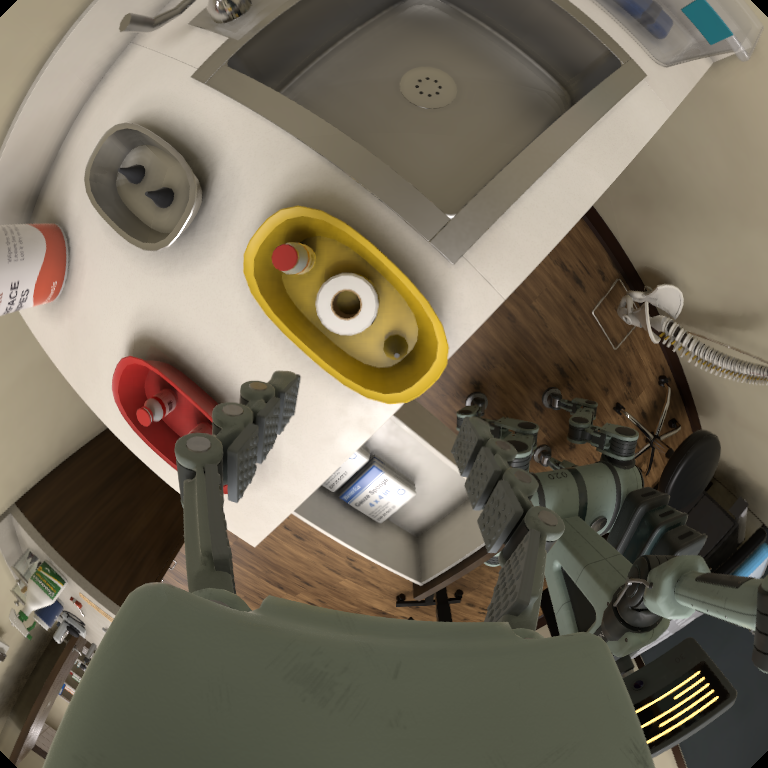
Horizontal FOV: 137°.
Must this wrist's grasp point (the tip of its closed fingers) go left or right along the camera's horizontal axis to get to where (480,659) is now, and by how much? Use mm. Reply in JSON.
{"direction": "right", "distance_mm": 16}

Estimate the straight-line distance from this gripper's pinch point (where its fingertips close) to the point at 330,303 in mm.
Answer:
141

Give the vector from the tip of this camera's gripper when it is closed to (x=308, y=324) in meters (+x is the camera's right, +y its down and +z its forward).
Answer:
(-0.065, -0.074, 0.130)

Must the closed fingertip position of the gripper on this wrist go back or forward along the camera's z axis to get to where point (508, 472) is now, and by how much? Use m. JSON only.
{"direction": "back", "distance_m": 0.034}

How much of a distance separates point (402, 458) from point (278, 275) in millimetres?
384

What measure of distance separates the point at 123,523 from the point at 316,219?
1.201 m

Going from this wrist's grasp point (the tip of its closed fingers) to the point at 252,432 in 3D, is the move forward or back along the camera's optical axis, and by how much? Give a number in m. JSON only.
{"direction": "back", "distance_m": 0.051}

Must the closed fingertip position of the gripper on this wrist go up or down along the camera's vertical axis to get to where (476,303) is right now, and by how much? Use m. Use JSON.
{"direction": "up", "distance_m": 0.094}

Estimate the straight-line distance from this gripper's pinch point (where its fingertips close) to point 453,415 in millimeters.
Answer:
1161

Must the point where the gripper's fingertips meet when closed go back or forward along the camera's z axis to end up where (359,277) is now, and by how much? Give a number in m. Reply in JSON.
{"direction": "forward", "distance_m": 0.098}

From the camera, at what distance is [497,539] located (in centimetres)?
9.8

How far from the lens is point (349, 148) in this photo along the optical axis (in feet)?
0.750

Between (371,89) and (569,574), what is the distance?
968 mm

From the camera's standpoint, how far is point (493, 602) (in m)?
0.076

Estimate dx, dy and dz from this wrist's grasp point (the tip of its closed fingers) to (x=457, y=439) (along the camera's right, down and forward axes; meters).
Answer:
(0.041, 0.009, 0.013)

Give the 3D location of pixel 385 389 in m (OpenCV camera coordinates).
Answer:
(0.001, 0.005, 0.275)

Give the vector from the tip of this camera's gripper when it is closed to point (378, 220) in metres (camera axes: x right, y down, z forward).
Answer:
(-0.002, -0.163, 0.106)

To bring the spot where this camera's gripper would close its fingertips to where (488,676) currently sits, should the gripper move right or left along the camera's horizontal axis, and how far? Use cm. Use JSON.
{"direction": "right", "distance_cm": 1.7}

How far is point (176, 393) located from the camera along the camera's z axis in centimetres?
31.0

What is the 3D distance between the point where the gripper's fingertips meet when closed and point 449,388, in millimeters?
1111
